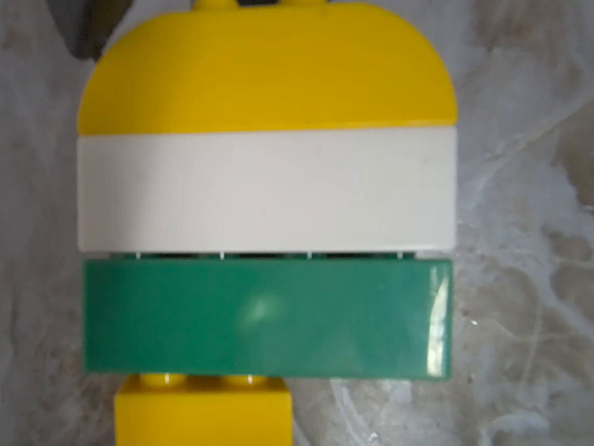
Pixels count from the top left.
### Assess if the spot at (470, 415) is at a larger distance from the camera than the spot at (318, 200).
Yes.

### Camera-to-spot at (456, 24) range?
103 millimetres.

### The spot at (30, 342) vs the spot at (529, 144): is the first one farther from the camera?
No.

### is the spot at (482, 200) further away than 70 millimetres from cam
Yes.

